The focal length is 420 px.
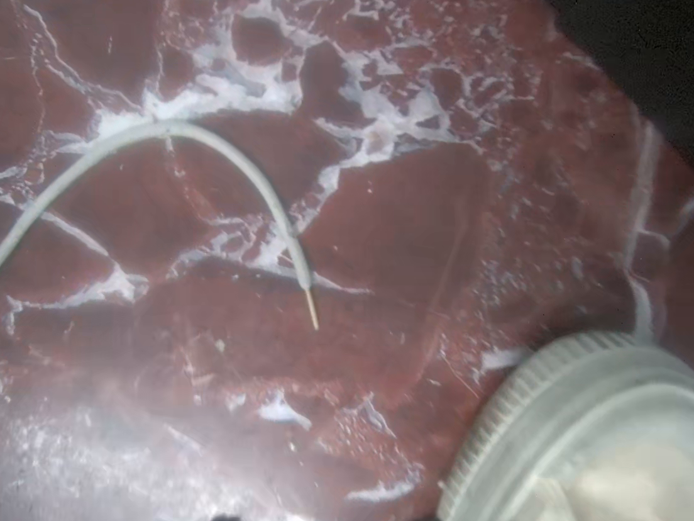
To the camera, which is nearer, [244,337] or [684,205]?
[244,337]

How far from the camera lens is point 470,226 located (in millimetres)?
205

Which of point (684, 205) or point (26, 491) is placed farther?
point (684, 205)

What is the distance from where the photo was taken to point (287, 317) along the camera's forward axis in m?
0.20

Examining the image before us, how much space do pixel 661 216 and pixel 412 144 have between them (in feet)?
0.41

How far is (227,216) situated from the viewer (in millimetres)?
194

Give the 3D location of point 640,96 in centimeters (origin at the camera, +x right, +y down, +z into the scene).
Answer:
(13.1, -6.8, 20.4)

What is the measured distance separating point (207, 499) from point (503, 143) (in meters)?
0.21

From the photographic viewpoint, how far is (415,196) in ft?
0.67

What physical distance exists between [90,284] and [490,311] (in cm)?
18.7

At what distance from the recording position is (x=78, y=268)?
18.7 centimetres

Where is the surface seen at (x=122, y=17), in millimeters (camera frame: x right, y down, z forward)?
(-100, -100, 191)

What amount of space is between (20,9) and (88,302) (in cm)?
12.4

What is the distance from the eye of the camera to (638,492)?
0.535ft

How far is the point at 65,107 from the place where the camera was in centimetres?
18.8

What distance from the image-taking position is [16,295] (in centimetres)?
18.4

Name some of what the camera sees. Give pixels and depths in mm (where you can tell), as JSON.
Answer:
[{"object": "slack lace", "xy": [187, 131]}, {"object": "marble", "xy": [56, 447], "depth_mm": 184}]
